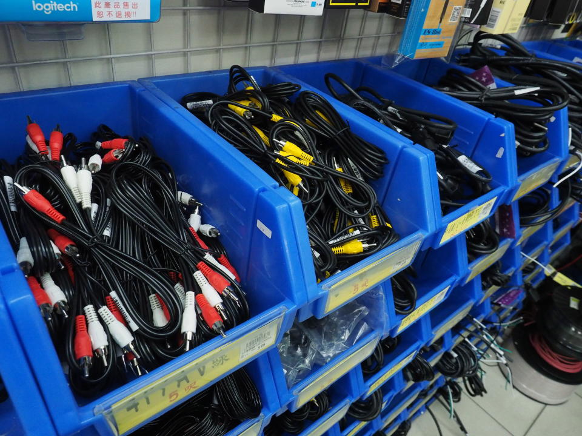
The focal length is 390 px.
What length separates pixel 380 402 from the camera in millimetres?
1021

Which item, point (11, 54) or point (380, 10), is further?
point (380, 10)

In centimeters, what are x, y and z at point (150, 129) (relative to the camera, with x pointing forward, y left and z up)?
(72, 26, 16)

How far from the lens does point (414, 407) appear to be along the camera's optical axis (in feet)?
4.63

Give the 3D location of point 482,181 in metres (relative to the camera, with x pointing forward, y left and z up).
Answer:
(0.82, -0.40, 0.08)

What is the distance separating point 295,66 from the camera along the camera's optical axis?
0.97m

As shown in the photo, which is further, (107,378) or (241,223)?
(241,223)

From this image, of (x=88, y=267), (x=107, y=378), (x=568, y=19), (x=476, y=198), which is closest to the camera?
(x=107, y=378)

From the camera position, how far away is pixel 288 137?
712 millimetres

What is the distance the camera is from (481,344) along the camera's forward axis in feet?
5.84

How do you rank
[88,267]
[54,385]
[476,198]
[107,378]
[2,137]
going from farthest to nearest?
[476,198]
[2,137]
[88,267]
[107,378]
[54,385]

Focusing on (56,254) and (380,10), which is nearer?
(56,254)

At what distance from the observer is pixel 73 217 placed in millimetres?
520

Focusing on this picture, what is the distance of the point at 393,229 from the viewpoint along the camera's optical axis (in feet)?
2.33

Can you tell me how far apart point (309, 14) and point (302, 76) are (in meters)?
0.24

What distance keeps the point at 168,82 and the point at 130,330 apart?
51 cm

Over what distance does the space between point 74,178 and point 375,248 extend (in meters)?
0.46

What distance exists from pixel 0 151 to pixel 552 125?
125 centimetres

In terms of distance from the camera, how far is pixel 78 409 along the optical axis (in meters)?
0.36

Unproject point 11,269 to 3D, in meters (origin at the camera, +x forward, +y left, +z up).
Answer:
(0.36, 0.26, -0.05)

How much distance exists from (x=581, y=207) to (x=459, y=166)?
1297 mm

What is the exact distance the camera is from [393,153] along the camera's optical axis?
70cm

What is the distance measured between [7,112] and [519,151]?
1.15 meters
